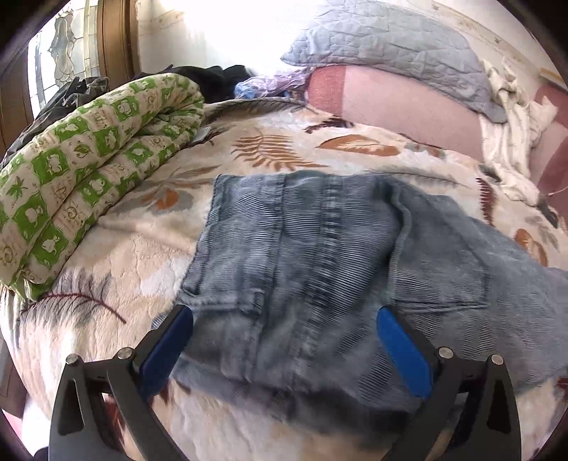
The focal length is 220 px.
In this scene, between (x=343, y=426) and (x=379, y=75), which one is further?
(x=379, y=75)

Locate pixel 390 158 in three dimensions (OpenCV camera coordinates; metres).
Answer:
(0.193, -0.155, 0.335)

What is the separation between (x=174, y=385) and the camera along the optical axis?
0.098m

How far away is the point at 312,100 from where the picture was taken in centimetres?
48.9

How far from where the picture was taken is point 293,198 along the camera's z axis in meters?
0.146

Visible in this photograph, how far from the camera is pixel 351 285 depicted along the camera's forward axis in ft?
0.369

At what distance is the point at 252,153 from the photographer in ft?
1.036

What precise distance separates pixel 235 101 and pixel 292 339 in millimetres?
502

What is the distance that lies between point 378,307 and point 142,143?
367 mm

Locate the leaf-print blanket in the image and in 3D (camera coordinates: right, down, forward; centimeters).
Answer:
(117, 248), at (-16.0, 0.4, 16.6)

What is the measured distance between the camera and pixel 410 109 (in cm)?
40.4

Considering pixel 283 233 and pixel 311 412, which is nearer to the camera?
pixel 311 412

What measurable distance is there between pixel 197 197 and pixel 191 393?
200 millimetres

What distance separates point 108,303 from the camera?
0.128 meters

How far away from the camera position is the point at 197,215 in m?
0.207

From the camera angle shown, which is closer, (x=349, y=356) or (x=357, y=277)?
(x=349, y=356)

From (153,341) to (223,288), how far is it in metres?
0.053

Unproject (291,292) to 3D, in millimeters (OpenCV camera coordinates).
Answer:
(4, 25, 111)
